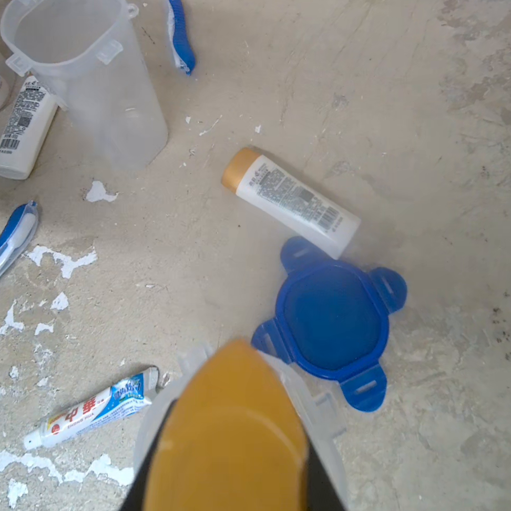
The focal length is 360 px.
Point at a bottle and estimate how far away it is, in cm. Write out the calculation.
Location: (254, 178)
Opposite edges: (230, 162), (350, 240)
Apparent size = √((350 - 230)² + (240 - 162)²) = 143 px
Physical size ≈ 11.7 cm
Distance from the camera = focal length · physical size / apparent size = 360 · 11.7 / 143 = 29.5 cm
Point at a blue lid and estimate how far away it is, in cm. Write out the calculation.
Location: (328, 329)
Opposite edges: (314, 375), (353, 266)
Apparent size = √((353 - 314)² + (375 - 266)²) = 116 px
Physical size ≈ 8.4 cm
Distance from the camera = focal length · physical size / apparent size = 360 · 8.4 / 116 = 26.1 cm
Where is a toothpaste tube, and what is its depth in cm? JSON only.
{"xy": [129, 395], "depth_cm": 26.4}
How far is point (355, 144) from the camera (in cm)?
33.5
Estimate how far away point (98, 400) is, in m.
0.259
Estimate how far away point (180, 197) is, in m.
0.330
